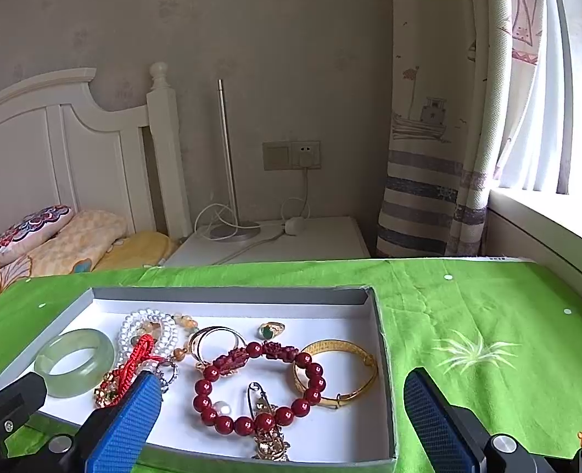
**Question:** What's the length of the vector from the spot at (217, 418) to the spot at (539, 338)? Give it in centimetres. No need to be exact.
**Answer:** Approx. 28 cm.

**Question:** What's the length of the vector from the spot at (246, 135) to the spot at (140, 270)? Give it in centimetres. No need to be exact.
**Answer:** Approx. 70 cm.

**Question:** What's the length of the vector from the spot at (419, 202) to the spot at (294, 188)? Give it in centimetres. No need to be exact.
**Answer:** Approx. 45 cm.

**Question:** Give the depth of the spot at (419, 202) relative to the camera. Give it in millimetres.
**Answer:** Approx. 708 mm.

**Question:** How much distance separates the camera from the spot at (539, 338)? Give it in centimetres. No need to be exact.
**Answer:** Approx. 23 cm.

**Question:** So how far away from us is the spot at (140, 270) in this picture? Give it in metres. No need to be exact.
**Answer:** Approx. 0.42 m.

